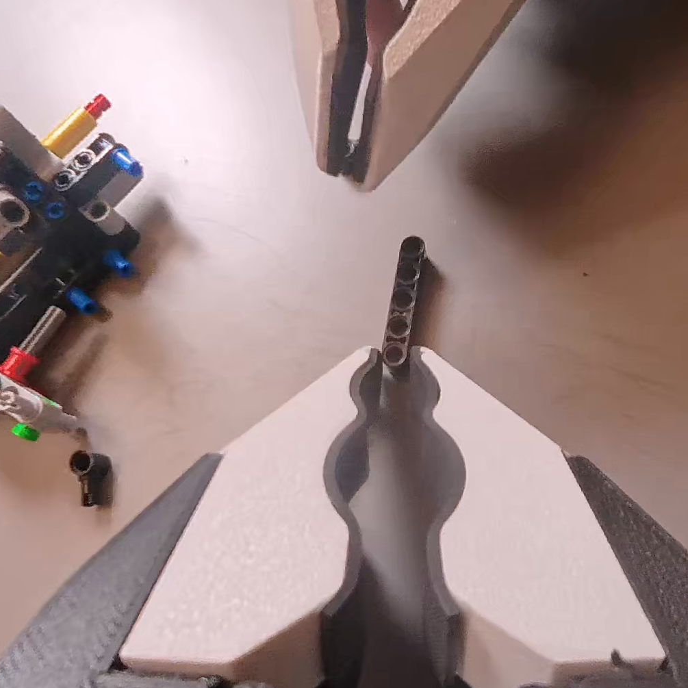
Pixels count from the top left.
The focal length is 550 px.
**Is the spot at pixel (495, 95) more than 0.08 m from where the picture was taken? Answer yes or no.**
Yes.

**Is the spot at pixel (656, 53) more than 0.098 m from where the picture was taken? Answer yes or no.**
Yes.

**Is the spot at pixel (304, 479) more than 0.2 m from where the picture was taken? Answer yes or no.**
No.

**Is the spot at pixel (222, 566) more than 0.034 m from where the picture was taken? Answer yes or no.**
Yes.

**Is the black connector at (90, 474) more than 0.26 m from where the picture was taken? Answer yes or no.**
No.

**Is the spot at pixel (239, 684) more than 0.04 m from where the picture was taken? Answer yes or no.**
Yes.

